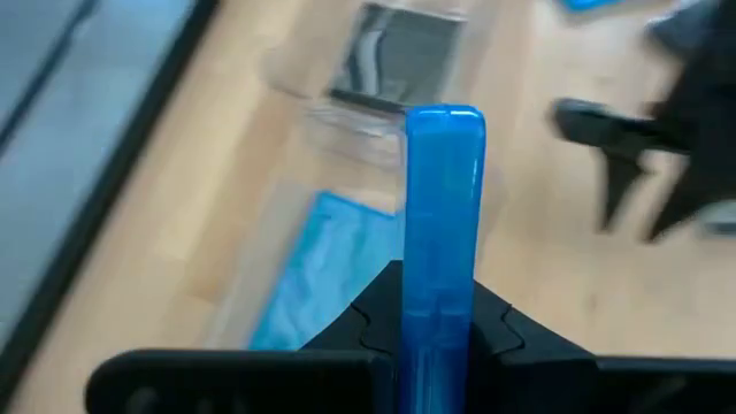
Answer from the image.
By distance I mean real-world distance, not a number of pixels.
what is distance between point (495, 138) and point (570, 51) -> 152 millimetres
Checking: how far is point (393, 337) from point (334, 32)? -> 457 millimetres
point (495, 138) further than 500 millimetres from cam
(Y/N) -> N
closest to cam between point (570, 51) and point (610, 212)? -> Point (610, 212)
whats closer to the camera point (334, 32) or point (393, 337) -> Point (393, 337)
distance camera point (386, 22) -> 450 millimetres
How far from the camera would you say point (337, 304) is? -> 339 millimetres
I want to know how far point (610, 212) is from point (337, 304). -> 246 millimetres
